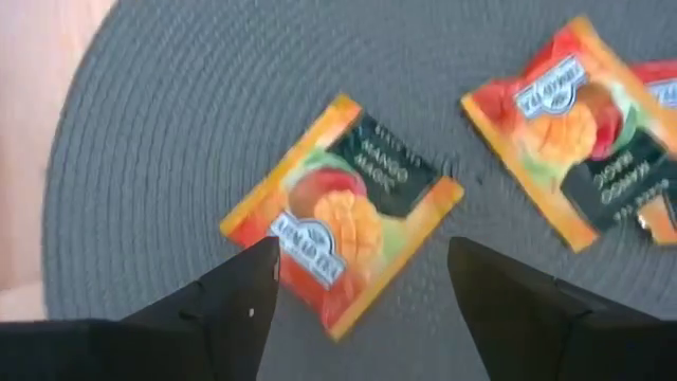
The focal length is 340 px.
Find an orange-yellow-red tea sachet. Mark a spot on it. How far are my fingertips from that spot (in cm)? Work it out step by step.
Where the fingertips would meet: pixel (368, 251), depth ≈ 10.9 cm
Orange-yellow-red tea sachet: pixel (353, 199), depth ≈ 14.0 cm
Ahead = object depth - fingertip depth = 14.0 - 10.9 = 3.1 cm
Right of the fingertips ≈ -0.3 cm
Down from the fingertips ≈ -1.6 cm
Distance = √(ahead² + right² + down²) = √(3.1² + (-0.3)² + (-1.6)²) = 3.5 cm
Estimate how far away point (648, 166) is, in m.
0.136
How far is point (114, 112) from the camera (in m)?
0.154
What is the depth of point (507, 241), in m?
0.136
